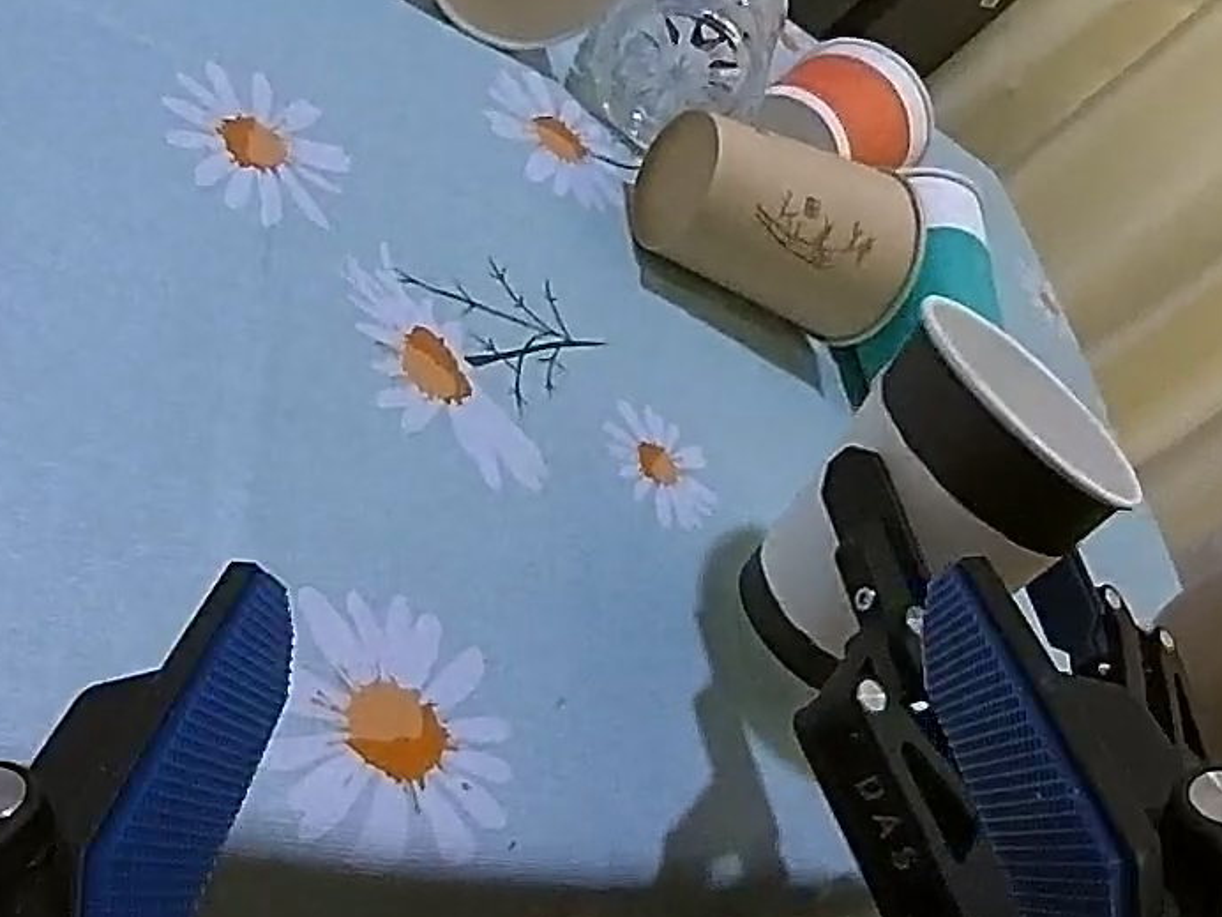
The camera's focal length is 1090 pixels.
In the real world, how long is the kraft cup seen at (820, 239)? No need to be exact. Maybe 10 centimeters.
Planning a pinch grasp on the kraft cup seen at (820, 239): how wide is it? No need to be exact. Somewhere near 5 centimeters.
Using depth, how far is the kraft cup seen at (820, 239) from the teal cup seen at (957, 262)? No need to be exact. Straight line: 8 centimeters.
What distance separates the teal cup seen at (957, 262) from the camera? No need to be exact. Its depth is about 41 centimeters.
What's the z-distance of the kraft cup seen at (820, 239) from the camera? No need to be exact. Close to 36 centimeters.
